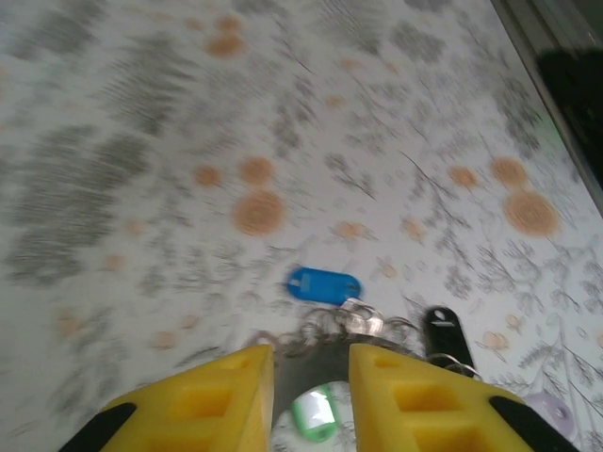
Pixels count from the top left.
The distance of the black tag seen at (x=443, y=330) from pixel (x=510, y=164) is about 15.9 centimeters.
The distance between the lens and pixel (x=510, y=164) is 29.7 centimeters.
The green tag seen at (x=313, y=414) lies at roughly 20.0 centimeters from the camera.
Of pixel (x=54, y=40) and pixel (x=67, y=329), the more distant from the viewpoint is pixel (x=54, y=40).
